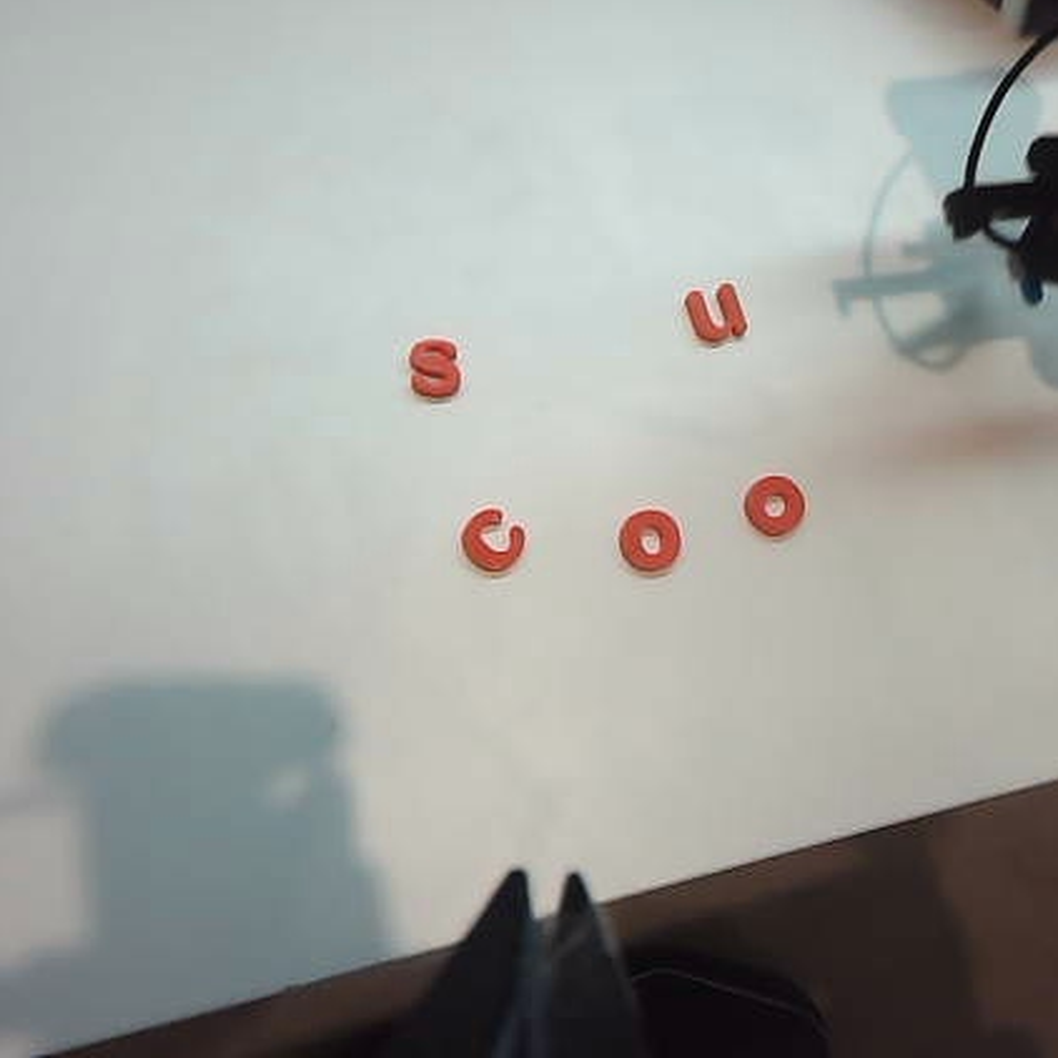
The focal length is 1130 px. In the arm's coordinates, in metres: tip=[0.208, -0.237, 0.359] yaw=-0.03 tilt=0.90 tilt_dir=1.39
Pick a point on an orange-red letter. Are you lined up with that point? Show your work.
Orange-red letter: pixel (434, 357)
Where the gripper would land if it went straight down: (437, 910)
Offset right in the image ~ -0.019 m
Offset up in the image ~ 0.207 m
Image right, in the arm's axes = (cos(yaw), sin(yaw)) = (cos(-0.03), sin(-0.03)) = (1.000, -0.030)
Image up, in the arm's axes = (-sin(yaw), cos(yaw)) = (0.030, 1.000)
Move = offset right * image right + offset up * image up = -0.019 * (1.000, -0.030) + 0.207 * (0.030, 1.000) = (-0.013, 0.208) m
Goal = tip + move = (0.208, -0.237) + (-0.013, 0.208) = (0.195, -0.029) m
Distance to move = sqrt((-0.013)**2 + 0.208**2) = 0.208 m
Lined up (within 0.02 m)? 0.208 >= 0.02, so no
